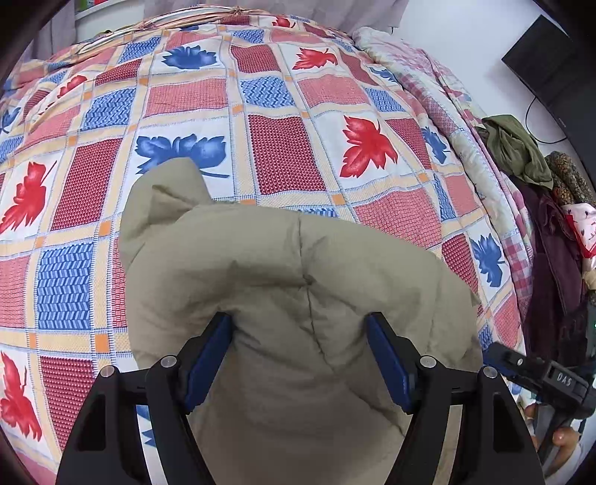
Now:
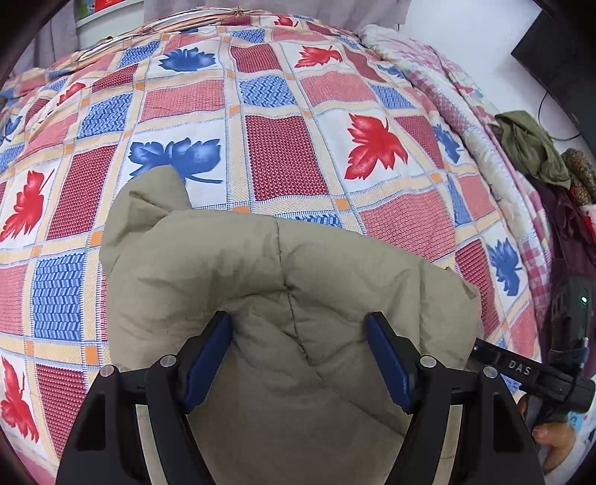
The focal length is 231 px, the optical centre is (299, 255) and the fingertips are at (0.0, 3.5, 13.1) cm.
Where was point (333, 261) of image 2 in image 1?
[351, 255]
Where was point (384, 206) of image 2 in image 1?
[376, 201]
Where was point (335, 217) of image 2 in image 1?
[333, 211]
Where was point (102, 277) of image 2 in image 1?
[114, 265]
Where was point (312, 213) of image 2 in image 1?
[312, 206]
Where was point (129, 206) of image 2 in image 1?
[150, 199]
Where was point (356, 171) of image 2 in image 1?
[350, 170]
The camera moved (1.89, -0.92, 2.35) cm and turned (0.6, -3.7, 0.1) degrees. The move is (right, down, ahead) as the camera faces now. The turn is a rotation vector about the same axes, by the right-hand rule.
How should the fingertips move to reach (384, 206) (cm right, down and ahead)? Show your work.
Same point in image 1: (376, 201)
Lens distortion: small
Corrected for the turn = (376, 201) rotated by (-0.6, 3.7, -0.1) degrees = (393, 202)
Shift in x = 393 - 384 = 9 px, too small to triangulate
Depth by eye ≈ 27.6 cm
Right of the camera ≈ 10.8 cm
Down from the camera ≈ -6.3 cm
Offset = (right, down, depth) - fingertips = (10.8, -6.3, 27.6) - (0.0, 3.5, 13.1) = (10.8, -9.8, 14.5) cm
Between the fingers? no
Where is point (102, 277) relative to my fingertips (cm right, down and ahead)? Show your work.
Same point in image 1: (114, 265)
Lens distortion: too large to triangulate
Depth by eye ≈ 17.1 cm
Right of the camera ≈ -20.2 cm
Down from the camera ≈ 2.2 cm
Offset = (right, down, depth) - fingertips = (-20.2, 2.2, 17.1) - (0.0, 3.5, 13.1) = (-20.2, -1.3, 4.0) cm
Between the fingers? no
